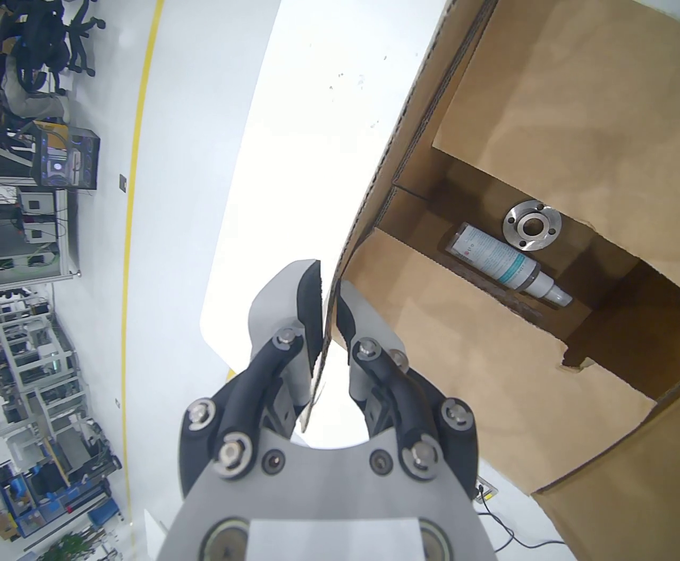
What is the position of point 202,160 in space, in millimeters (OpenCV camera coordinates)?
(-731, -701, 1415)

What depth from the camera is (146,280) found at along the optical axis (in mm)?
1966

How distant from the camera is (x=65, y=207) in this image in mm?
2336

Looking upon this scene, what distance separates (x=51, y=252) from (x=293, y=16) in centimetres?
350.0

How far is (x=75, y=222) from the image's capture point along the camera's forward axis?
8.263 ft

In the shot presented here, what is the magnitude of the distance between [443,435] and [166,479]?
148.09 inches

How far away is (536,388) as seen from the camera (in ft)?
0.57

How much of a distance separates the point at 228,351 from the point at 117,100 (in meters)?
2.33

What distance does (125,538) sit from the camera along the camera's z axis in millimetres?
4131

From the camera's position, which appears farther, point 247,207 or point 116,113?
point 116,113

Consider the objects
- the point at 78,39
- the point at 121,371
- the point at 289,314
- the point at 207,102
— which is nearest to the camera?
the point at 289,314

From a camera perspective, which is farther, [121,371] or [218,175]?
[121,371]

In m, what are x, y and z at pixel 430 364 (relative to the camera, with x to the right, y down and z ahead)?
(0.077, 0.063, 0.195)

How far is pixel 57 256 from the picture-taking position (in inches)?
97.42

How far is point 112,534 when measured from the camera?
4057 mm

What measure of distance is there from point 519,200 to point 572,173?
13.0 cm

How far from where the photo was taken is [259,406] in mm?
71
